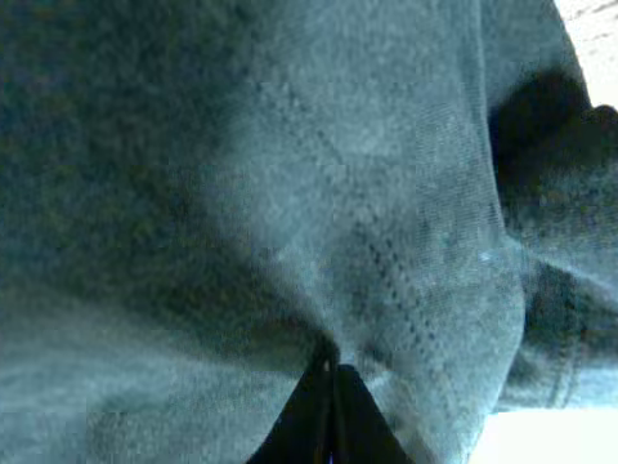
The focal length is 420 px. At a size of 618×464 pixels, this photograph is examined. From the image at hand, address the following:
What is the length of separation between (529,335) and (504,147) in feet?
0.172

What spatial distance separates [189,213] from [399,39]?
0.053 m

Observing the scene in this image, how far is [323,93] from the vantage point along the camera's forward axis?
79mm

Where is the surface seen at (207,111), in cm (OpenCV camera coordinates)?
(-1.9, -2.3, 7.9)

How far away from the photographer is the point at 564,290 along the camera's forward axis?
0.334ft

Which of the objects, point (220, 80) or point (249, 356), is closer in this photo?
point (220, 80)

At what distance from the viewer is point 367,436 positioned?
60mm

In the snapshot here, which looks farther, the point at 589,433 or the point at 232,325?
the point at 589,433

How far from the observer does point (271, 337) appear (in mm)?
100

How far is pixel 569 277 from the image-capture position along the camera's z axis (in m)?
0.100

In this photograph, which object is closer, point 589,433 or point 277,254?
point 277,254

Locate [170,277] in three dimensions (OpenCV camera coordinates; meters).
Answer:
(-0.030, 0.010, 0.093)

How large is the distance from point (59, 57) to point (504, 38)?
81 millimetres

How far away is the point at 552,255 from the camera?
0.095 metres

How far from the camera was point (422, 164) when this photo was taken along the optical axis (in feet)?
0.283

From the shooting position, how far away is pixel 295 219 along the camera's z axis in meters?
0.089

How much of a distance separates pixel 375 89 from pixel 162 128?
4.1 centimetres

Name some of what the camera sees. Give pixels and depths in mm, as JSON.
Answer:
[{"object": "stitched cloth", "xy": [308, 206], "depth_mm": 88}]
